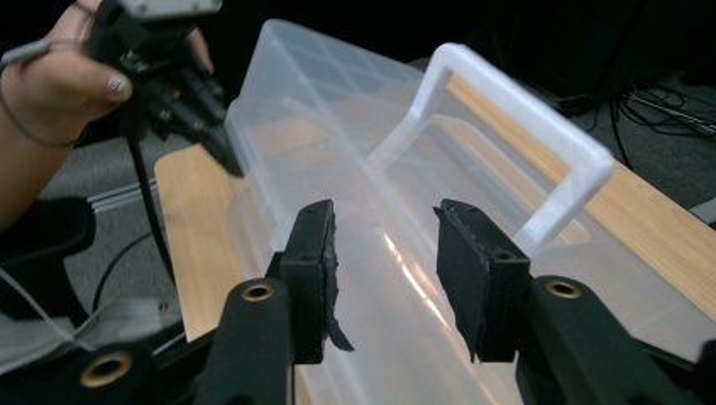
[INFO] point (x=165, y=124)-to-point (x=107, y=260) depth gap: 916 millimetres
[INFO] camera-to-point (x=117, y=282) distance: 1138 millimetres
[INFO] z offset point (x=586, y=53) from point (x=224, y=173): 895 millimetres
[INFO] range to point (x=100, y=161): 1234 millimetres
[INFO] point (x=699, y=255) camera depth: 423 millimetres
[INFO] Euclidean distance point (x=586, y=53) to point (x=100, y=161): 1817 millimetres
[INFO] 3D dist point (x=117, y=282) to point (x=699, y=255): 1362 millimetres
